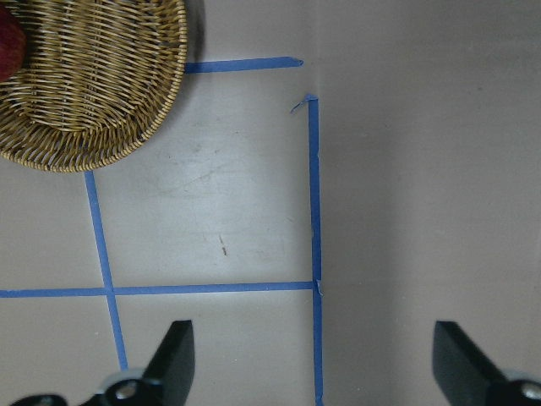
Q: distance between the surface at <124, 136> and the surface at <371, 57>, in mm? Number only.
248

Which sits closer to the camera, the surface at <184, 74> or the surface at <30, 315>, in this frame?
surface at <184, 74>

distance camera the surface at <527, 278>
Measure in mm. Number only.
429

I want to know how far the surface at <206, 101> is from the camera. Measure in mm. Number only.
389

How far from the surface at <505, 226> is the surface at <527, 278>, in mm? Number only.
70

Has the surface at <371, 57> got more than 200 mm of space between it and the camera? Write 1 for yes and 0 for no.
1

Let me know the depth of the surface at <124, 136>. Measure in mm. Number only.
377

